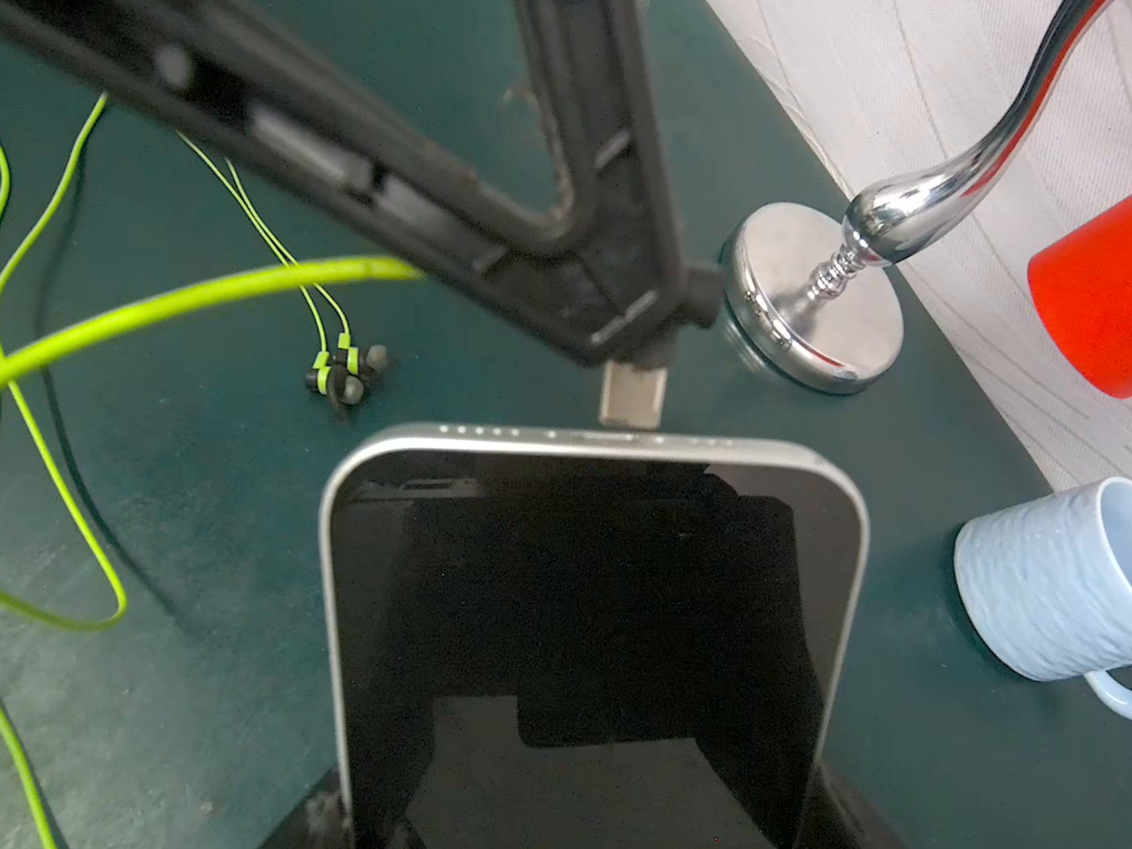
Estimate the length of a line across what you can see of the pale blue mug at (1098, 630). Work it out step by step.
Real size ≈ 13.7 cm
Opposite edges: (1060, 492), (1123, 716)
Size in the image = √((1123 - 1060)² + (716 - 492)²) = 233 px
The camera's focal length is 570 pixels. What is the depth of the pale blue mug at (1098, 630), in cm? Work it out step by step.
Depth = focal length · real size / size in the image = 570 · 13.7 / 233 = 33.5 cm
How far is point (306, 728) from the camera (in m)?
0.221
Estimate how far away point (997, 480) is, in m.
0.456
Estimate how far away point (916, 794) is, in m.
0.311
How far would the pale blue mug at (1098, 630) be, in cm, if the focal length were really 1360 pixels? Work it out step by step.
Depth = focal length · real size / size in the image = 1360 · 13.7 / 233 = 80.0 cm
